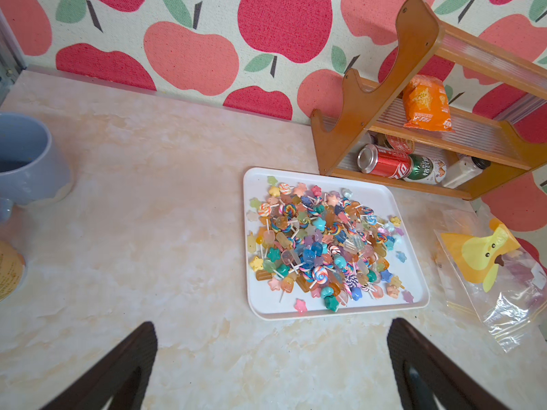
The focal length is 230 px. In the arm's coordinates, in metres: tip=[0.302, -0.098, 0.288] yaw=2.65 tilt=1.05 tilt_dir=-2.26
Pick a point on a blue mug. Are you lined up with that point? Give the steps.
Blue mug: pixel (1, 148)
Spot straight below the gripper: (206, 345)
Gap right in the image ≈ -0.305 m
Gap up in the image ≈ 0.213 m
Image right, in the arm's axes = (cos(yaw), sin(yaw)) = (cos(2.65), sin(2.65)) = (-0.882, 0.472)
Image up, in the arm's axes = (-sin(yaw), cos(yaw)) = (-0.472, -0.882)
Move = gap right · image right + gap up · image up = -0.305 · (-0.882, 0.472) + 0.213 · (-0.472, -0.882) = (0.168, -0.332) m
Goal = tip + move = (0.302, -0.098) + (0.168, -0.332) = (0.470, -0.430) m
Length of the move = √(0.168² + (-0.332)²) = 0.372 m
Lined up (within 0.02 m)? 0.372 ≥ 0.02, so no
